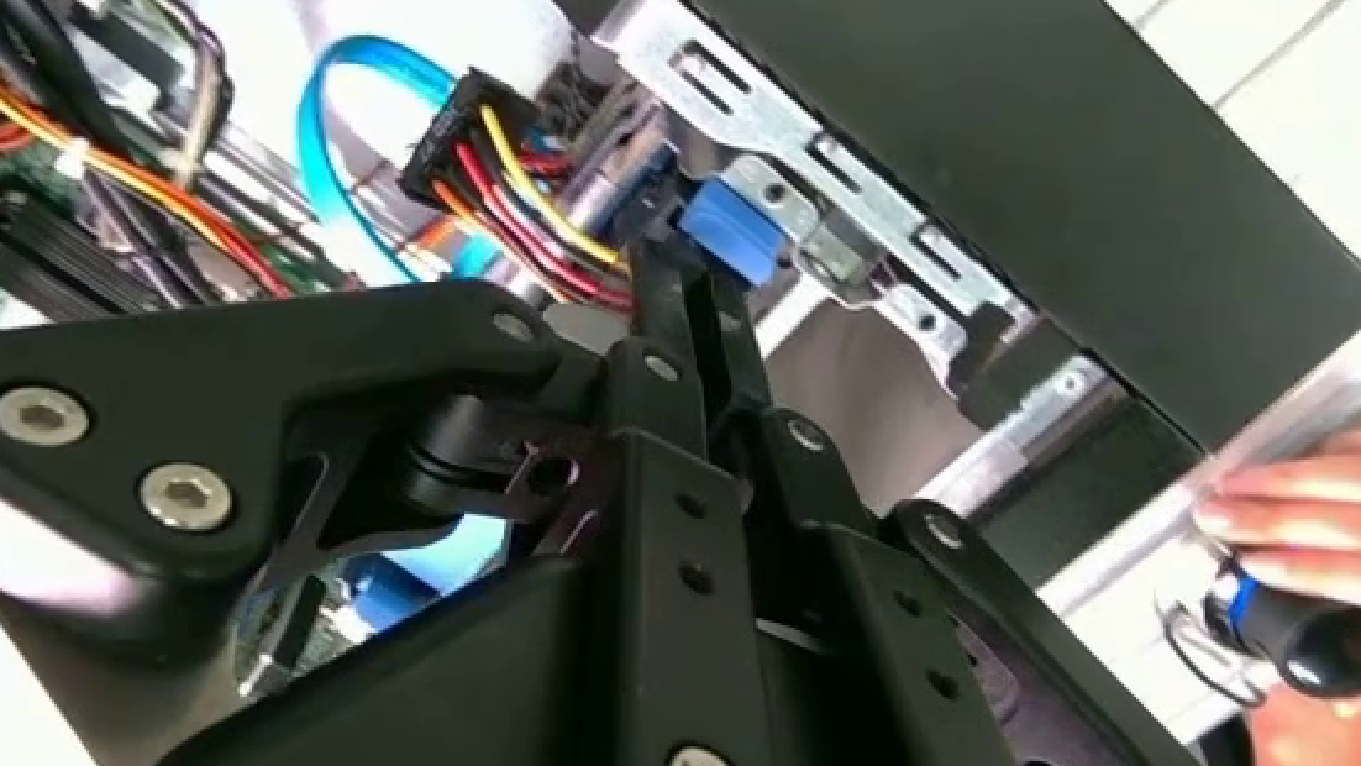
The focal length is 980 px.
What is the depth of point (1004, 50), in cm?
13.5
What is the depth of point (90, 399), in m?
0.08
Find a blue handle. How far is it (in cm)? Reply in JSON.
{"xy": [729, 231], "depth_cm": 16.1}
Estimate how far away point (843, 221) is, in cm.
16.4
